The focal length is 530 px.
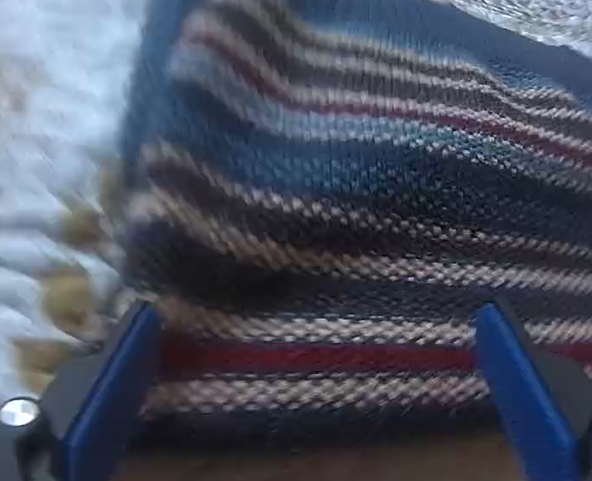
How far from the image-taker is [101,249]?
0.186 meters

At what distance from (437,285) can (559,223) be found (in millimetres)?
87

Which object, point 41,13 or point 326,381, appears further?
point 41,13

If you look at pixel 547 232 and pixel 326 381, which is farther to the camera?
pixel 547 232

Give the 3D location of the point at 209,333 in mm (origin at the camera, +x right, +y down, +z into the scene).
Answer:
(-27, 30, 164)

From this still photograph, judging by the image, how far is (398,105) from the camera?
0.784 feet

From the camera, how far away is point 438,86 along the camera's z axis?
0.844ft

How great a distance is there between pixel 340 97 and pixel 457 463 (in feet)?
0.546

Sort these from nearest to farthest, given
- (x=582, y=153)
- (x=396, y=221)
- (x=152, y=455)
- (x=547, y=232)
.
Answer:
(x=152, y=455)
(x=396, y=221)
(x=547, y=232)
(x=582, y=153)

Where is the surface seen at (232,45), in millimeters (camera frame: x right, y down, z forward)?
(-28, -83, 213)

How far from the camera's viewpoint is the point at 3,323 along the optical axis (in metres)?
0.159

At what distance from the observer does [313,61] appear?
23.9cm

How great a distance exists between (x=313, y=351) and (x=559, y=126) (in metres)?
0.206

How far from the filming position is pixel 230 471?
0.166 m

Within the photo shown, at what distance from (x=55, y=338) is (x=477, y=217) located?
174mm

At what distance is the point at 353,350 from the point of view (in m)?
0.178

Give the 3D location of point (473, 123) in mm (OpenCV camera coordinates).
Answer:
(87, -56, 242)

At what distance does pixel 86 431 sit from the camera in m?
0.076

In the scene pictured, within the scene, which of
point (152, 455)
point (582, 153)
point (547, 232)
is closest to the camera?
point (152, 455)

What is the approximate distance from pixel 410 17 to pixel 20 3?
0.230 metres

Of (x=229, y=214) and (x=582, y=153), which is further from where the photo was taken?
(x=582, y=153)

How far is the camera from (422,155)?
0.220 metres

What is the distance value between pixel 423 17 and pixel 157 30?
0.587 ft
